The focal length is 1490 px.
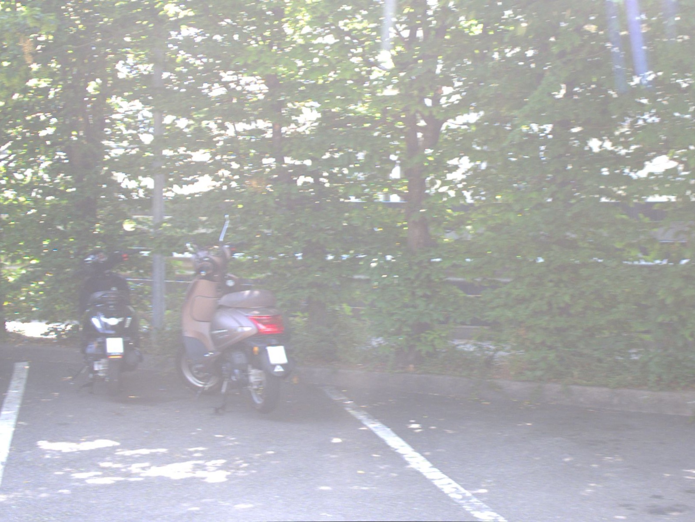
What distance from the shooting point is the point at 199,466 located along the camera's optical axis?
28.6 feet

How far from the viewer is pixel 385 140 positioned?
11.3 m

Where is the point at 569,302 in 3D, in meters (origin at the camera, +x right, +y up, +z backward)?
(1.62, -0.30, -10.85)

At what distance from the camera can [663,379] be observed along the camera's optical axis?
10.4m

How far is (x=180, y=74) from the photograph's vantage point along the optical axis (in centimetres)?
1390

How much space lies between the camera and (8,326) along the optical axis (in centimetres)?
1468

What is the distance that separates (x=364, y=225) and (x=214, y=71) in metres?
2.45

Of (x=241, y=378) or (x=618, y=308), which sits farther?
(x=618, y=308)

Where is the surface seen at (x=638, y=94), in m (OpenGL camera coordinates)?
(2.21, 1.26, -11.28)

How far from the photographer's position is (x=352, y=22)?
11.2m

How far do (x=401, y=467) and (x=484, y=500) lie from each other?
915mm

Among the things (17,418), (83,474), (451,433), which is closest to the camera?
(83,474)

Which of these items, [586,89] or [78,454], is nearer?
[78,454]

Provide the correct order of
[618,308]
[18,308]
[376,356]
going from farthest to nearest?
[18,308], [376,356], [618,308]

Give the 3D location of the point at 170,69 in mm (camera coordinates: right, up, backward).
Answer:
(-1593, 1719, -13472)

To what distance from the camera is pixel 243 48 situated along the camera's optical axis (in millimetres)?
11424

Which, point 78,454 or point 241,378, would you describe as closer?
point 78,454

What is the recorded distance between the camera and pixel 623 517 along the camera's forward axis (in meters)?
7.21

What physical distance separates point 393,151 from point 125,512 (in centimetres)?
508

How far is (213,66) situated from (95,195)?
1566 mm

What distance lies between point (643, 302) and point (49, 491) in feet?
15.1

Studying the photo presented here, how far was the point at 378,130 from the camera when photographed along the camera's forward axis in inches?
477

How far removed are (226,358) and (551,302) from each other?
7.97 ft
